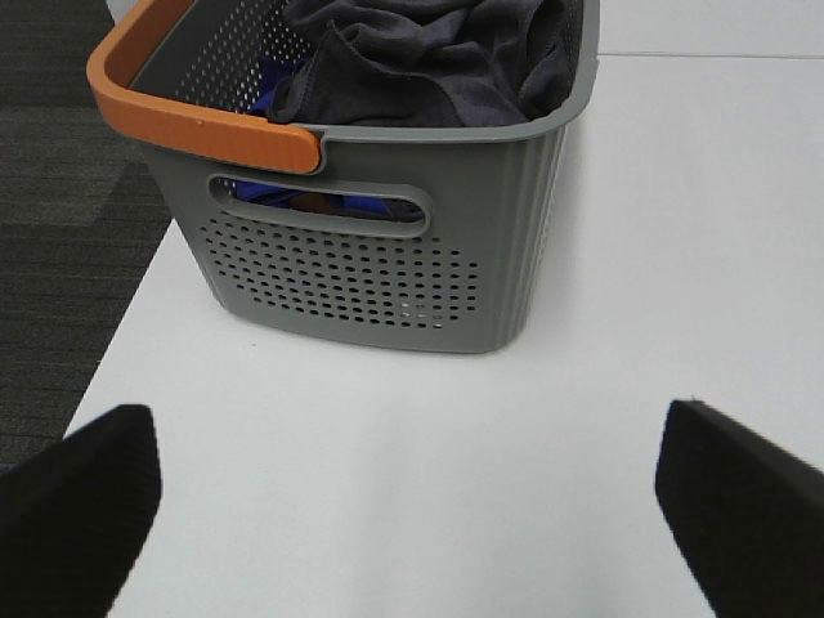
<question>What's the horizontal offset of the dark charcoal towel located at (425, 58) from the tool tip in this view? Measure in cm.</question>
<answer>right by 1.9 centimeters</answer>
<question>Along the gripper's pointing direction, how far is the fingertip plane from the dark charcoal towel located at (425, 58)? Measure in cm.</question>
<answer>roughly 43.8 centimeters</answer>
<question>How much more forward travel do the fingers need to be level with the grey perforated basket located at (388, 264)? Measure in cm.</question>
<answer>roughly 24.2 centimeters</answer>
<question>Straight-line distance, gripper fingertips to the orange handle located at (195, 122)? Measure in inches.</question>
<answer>roughly 9.2 inches</answer>
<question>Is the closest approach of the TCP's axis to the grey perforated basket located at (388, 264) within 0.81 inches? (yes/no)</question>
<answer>no</answer>
